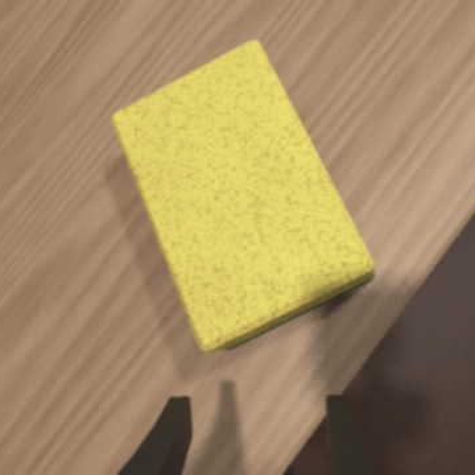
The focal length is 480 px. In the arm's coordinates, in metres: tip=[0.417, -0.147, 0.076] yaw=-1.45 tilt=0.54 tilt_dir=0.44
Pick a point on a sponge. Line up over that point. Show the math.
Sponge: pixel (239, 199)
Where the gripper would land: (292, 395)
Error right in the image ~ -0.013 m
Error up in the image ~ 0.066 m
Image right, in the arm's axes = (cos(yaw), sin(yaw)) = (cos(-1.45), sin(-1.45)) = (0.121, -0.993)
Image up, in the arm's axes = (-sin(yaw), cos(yaw)) = (0.993, 0.121)
Move = error right * image right + error up * image up = -0.013 * (0.121, -0.993) + 0.066 * (0.993, 0.121) = (0.064, 0.021) m
New position = tip + move = (0.417, -0.147) + (0.064, 0.021) = (0.481, -0.126) m
Distance to move = sqrt(0.064**2 + 0.021**2) = 0.067 m
Lined up before the move (within 0.02 m)? 0.067 >= 0.02, so no
